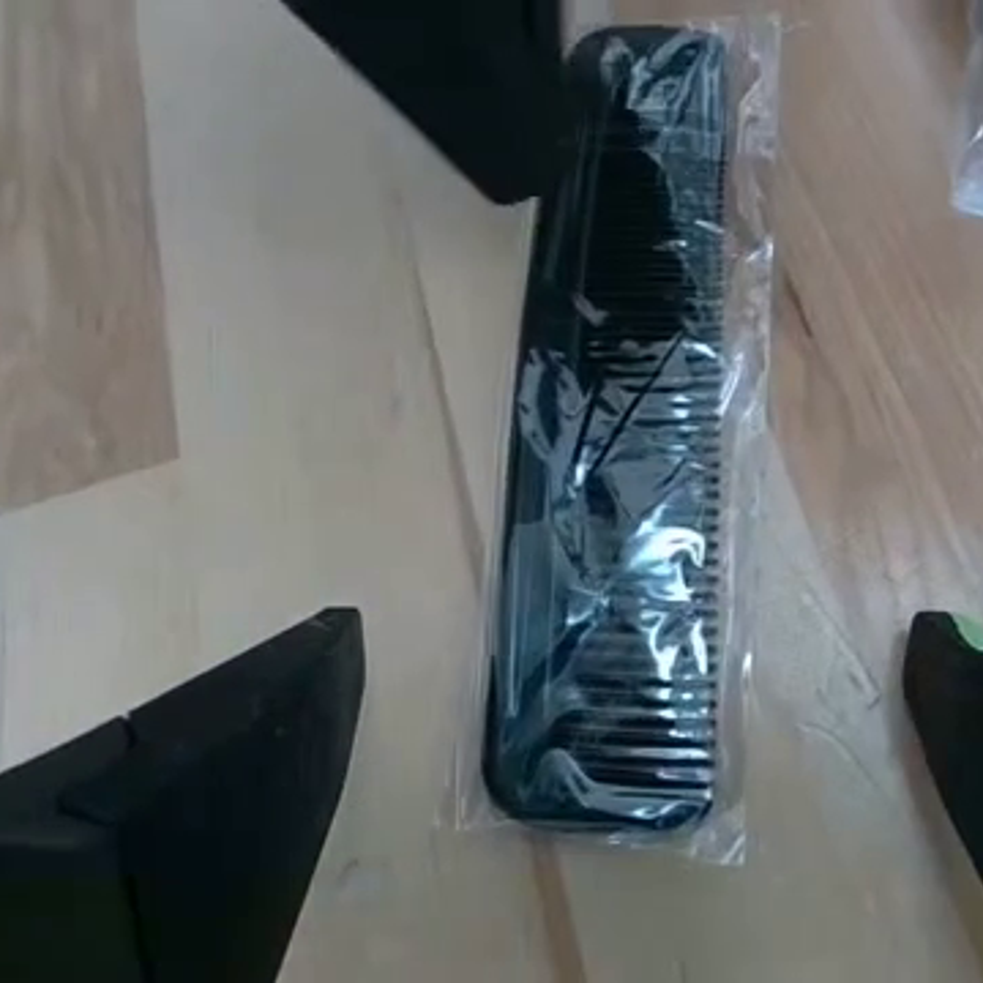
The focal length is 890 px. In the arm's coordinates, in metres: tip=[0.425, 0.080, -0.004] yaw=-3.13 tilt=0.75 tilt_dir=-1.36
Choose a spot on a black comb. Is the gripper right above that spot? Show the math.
Black comb: pixel (599, 754)
Going straight down, the gripper lands at: (646, 658)
Gap right in the image ≈ -0.006 m
Gap up in the image ≈ -0.012 m
Image right, in the arm's axes = (cos(yaw), sin(yaw)) = (cos(-3.13), sin(-3.13)) = (-1.000, -0.012)
Image up, in the arm's axes = (-sin(yaw), cos(yaw)) = (0.012, -1.000)
Move = gap right × image right + gap up × image up = -0.006 × (-1.000, -0.012) + (-0.012) × (0.012, -1.000) = (0.006, 0.012) m
New position = tip + move = (0.425, 0.080) + (0.006, 0.012) = (0.431, 0.092) m
Distance to move = √(0.006² + 0.012²) = 0.013 m
Lined up (within 0.02 m)? 0.013 < 0.02, so yes
